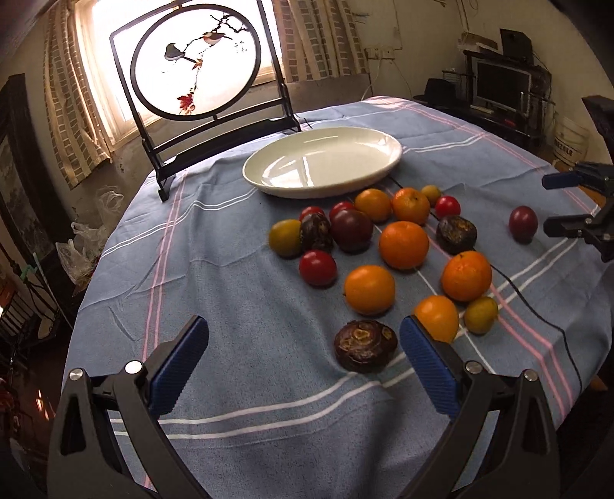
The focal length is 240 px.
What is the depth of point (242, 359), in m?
0.17
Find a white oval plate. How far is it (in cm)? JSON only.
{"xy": [340, 160], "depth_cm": 37.6}
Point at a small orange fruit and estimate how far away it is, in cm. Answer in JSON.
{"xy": [403, 241], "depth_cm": 18.1}
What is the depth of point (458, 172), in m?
0.30
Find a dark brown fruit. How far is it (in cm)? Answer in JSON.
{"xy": [365, 345], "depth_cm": 13.6}
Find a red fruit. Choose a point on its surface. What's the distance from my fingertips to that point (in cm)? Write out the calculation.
Where the fingertips would meet: at (302, 313), depth ≈ 13.1 cm
Red fruit: at (316, 267), depth ≈ 19.6 cm
Forward = object depth - fingertip depth = 19.6 - 13.1 = 6.5 cm
Right of the fingertips ≈ 1.1 cm
Down from the fingertips ≈ -2.2 cm
Straight-line distance = √(forward² + right² + down²) = √(6.5² + 1.1² + (-2.2)²) = 6.9 cm
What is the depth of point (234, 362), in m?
0.16
